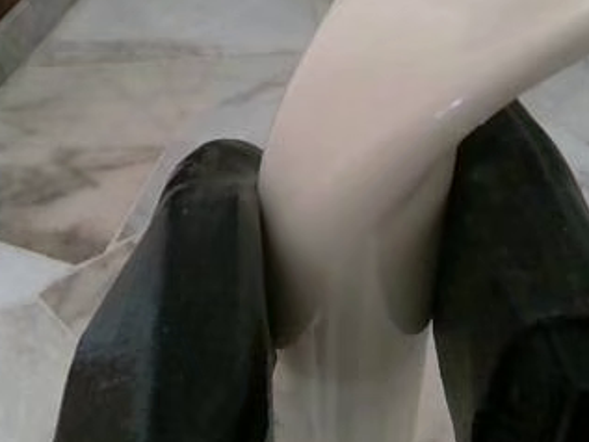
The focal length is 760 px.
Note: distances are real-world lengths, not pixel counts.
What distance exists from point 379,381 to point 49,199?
93.7 cm

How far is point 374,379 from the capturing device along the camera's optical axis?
96 mm

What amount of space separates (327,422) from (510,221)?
0.049 meters

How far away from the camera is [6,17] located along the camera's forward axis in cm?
105.3

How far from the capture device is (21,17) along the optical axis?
1089 mm

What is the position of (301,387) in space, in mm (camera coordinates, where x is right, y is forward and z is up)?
(1, 96, -21)

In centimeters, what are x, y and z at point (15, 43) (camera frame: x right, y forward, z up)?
(-42.4, 109.6, 27.0)

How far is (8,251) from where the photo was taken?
921 mm

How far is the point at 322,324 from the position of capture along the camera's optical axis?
0.271 ft

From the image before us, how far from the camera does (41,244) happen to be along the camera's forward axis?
36.58 inches

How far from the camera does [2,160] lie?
1.007m

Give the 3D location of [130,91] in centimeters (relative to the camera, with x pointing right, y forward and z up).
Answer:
(-24.5, 110.1, 19.5)

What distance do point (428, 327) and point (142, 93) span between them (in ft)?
3.459

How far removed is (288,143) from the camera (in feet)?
0.240

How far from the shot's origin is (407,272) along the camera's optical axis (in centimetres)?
7.7
